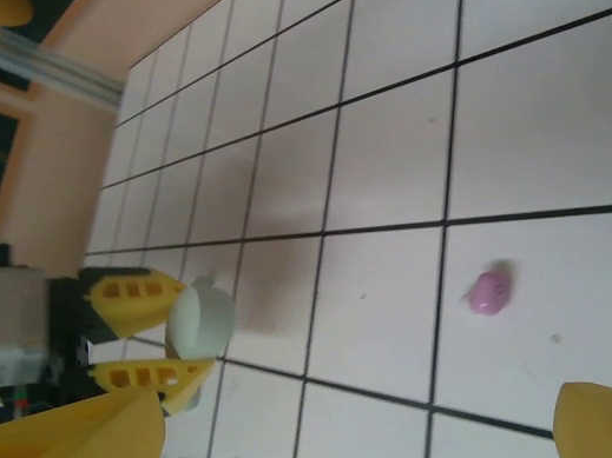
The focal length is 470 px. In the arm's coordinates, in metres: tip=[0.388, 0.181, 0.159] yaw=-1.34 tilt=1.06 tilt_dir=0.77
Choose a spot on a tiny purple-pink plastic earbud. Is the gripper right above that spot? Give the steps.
Tiny purple-pink plastic earbud: pixel (489, 292)
Where the gripper would land: (592, 414)
Offset right in the picture ≈ -0.031 m
Offset up in the picture ≈ 0.055 m
Picture right, in the arm's axes = (cos(yaw), sin(yaw)) = (cos(-1.34), sin(-1.34)) = (0.229, -0.973)
Picture up, in the arm's axes = (-sin(yaw), cos(yaw)) = (0.973, 0.229)
Move = offset right · picture right + offset up · picture up = -0.031 · (0.229, -0.973) + 0.055 · (0.973, 0.229) = (0.046, 0.043) m
Target = tip + move = (0.388, 0.181) + (0.046, 0.043) = (0.434, 0.224) m
Distance to move = √(0.046² + 0.043²) = 0.063 m
Lined up (within 0.02 m)? 0.063 ≥ 0.02, so no
